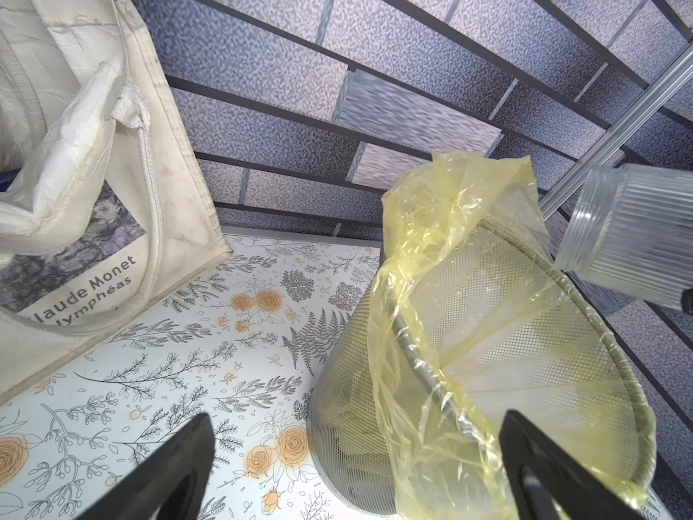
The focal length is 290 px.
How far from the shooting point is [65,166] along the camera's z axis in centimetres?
24.1

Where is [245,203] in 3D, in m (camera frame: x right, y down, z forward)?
(-0.182, -0.095, 0.533)

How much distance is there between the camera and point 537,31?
0.459 meters

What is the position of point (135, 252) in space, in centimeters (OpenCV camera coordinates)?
(-24.3, -0.8, 34.2)

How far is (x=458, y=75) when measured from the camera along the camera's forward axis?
1.563ft

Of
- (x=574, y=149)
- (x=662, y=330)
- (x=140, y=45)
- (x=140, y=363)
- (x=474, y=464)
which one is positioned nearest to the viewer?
(x=474, y=464)

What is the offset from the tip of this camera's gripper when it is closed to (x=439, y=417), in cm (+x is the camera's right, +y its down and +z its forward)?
(4.7, 2.8, 5.7)

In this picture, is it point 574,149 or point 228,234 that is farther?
point 574,149

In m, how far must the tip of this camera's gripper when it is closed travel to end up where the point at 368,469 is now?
0.253

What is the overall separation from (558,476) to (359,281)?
1.650 feet

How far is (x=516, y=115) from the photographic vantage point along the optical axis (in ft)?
1.856

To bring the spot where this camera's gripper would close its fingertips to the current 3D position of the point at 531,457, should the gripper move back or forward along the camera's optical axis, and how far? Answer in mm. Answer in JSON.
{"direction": "back", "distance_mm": 18}

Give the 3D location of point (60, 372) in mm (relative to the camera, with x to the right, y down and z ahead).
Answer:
(-300, 110, 314)

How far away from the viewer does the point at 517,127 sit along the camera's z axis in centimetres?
58.8

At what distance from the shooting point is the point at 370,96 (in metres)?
0.460

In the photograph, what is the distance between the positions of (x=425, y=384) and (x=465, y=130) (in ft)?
1.746

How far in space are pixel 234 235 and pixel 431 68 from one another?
418 millimetres

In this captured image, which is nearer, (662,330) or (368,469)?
(368,469)

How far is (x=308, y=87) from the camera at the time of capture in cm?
42.4

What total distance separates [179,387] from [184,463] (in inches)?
12.53

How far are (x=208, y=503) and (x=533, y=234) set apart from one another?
421mm

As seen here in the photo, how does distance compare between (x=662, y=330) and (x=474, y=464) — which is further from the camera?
(x=662, y=330)

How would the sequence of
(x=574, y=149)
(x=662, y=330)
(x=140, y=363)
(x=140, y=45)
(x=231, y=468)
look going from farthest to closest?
(x=574, y=149) → (x=662, y=330) → (x=140, y=363) → (x=231, y=468) → (x=140, y=45)

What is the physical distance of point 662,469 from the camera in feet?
1.856

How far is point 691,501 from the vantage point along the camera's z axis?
530mm

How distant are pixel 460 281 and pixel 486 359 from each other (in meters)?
0.094

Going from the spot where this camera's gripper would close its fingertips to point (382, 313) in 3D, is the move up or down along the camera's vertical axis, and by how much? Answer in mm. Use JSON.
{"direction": "up", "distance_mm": 19}
